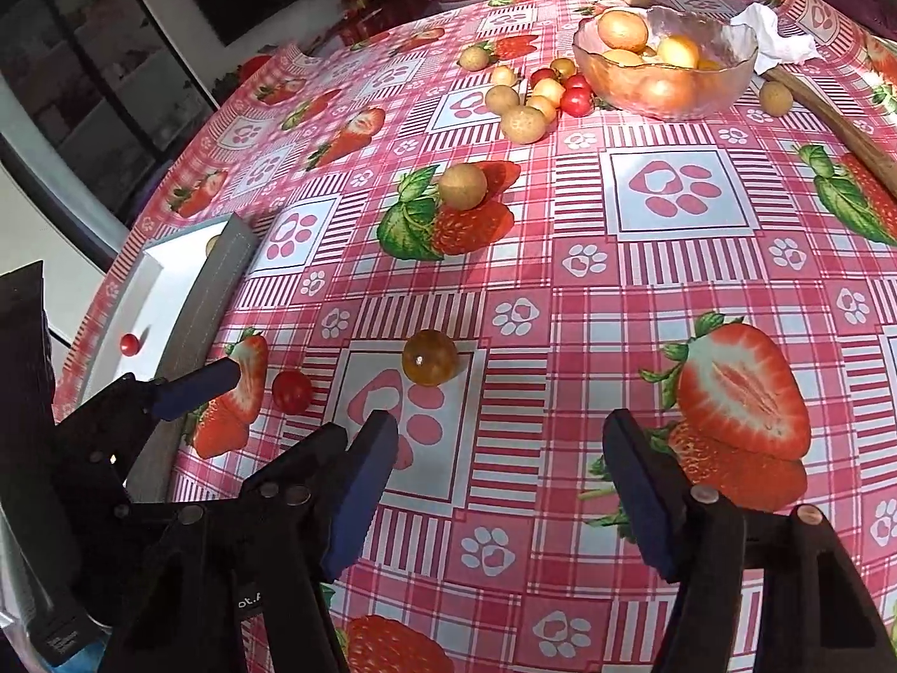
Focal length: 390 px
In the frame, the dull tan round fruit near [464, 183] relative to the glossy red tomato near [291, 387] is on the right.
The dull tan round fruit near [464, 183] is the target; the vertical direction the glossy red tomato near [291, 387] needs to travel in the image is up.
